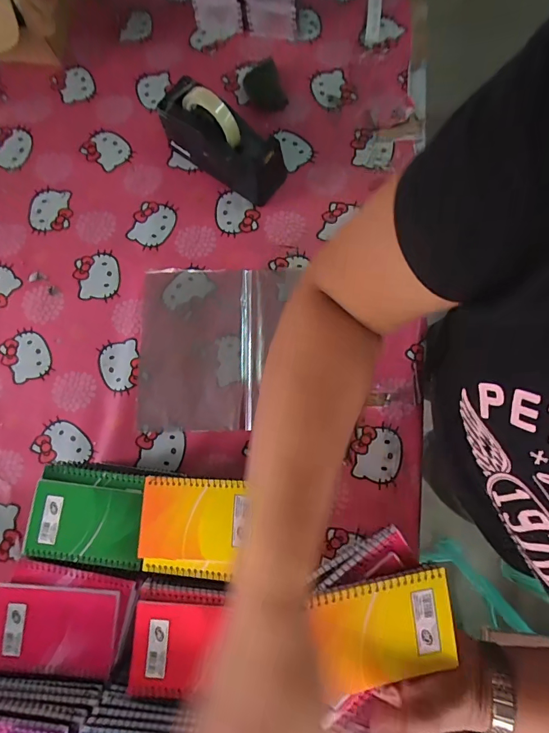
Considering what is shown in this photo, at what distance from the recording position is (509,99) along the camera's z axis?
206 millimetres

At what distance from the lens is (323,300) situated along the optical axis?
0.967 ft

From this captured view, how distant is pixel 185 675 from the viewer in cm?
39.1

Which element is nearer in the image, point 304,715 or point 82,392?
point 304,715

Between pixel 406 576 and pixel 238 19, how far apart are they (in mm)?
883

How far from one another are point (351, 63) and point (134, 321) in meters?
0.586

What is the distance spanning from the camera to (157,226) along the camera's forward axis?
66.8 cm

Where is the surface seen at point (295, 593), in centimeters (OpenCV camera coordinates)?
(1.3, 14.1, 25.1)

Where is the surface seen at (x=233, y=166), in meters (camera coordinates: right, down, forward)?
(-0.064, -0.308, 0.621)

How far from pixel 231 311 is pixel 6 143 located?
1.633 ft

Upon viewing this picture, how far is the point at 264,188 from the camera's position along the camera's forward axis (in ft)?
2.091

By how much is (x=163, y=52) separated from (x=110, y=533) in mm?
802

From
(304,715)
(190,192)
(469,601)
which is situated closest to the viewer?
(304,715)

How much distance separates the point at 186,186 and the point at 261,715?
694 millimetres

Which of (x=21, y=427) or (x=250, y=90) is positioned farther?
(x=250, y=90)

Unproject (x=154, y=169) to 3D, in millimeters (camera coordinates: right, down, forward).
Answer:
(-204, -336, 689)

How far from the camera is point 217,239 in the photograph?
664 millimetres

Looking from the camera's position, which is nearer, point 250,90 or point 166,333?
point 166,333

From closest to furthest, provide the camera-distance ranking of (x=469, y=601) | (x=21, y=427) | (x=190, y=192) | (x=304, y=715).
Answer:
1. (x=304, y=715)
2. (x=21, y=427)
3. (x=190, y=192)
4. (x=469, y=601)

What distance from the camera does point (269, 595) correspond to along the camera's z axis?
9.81 inches

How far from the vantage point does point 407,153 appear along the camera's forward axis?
2.278ft

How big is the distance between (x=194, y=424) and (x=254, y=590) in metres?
0.375

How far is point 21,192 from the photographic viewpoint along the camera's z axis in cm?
68.2
